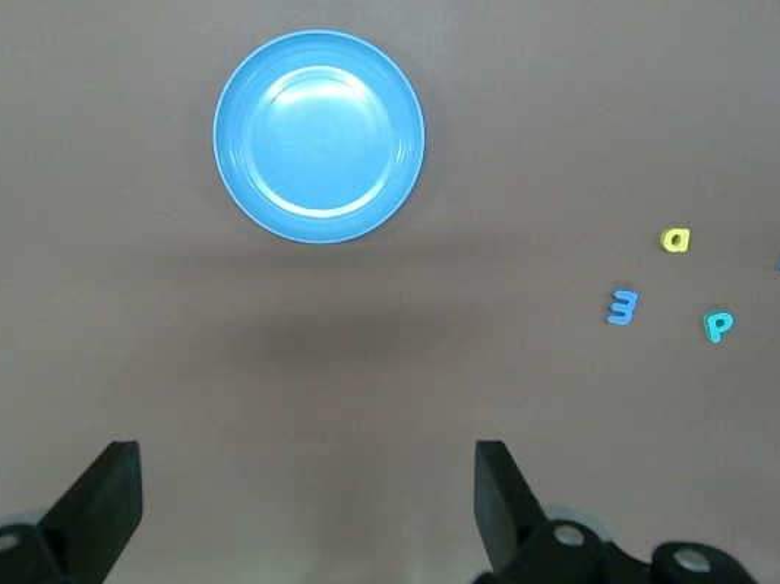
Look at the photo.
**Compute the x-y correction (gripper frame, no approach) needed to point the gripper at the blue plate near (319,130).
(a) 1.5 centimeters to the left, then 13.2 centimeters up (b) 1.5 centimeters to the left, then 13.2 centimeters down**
(a) 1.5 centimeters to the left, then 13.2 centimeters up

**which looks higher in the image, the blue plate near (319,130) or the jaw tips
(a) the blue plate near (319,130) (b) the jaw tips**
(a) the blue plate near (319,130)

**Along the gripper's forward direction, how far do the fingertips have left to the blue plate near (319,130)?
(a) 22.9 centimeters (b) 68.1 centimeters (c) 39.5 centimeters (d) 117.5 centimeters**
(c) 39.5 centimeters

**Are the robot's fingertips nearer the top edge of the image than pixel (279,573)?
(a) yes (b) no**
(a) yes

